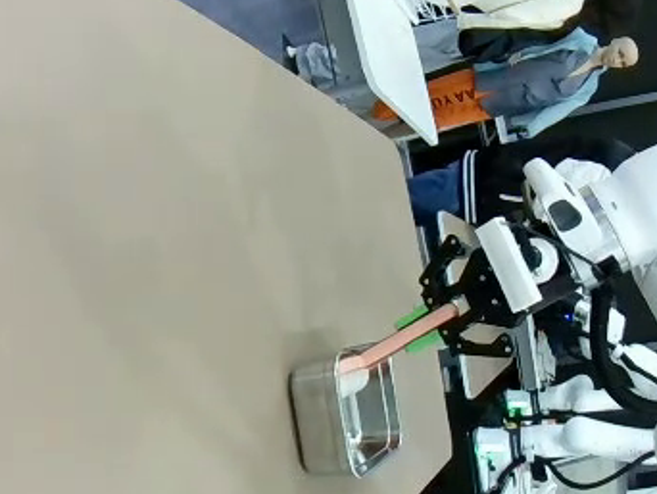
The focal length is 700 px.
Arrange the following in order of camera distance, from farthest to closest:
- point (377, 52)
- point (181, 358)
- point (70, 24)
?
point (377, 52), point (181, 358), point (70, 24)

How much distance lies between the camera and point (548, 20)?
9.452ft

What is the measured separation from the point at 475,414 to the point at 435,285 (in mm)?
1604

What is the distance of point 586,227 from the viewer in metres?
0.587

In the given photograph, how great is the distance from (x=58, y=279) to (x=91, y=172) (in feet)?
0.293

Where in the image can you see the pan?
(346,423)

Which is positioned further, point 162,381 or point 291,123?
point 291,123

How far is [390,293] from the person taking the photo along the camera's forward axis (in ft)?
3.460

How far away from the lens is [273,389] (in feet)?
2.077

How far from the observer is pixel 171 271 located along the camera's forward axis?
0.522 metres

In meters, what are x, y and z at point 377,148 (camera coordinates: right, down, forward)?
(0.083, -0.164, 1.161)

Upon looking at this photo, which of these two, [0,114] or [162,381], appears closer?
[0,114]

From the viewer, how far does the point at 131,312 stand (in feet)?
1.521

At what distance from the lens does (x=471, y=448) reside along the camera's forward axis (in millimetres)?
2057

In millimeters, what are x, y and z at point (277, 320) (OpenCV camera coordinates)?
(-49, 70, 671)

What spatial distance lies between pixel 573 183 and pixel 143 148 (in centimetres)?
37.4

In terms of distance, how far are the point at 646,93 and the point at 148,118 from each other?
16.353 feet

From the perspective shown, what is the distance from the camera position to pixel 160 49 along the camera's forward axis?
1.893 ft
